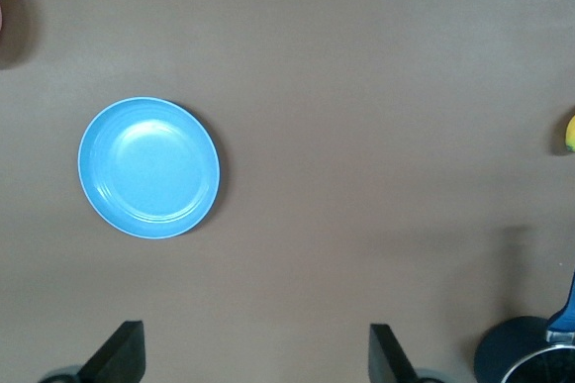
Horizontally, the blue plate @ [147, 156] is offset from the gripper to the left.
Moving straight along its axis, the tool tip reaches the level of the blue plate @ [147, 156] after 15.5 inches.
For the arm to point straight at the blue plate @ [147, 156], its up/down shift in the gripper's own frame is 2.7 inches up.
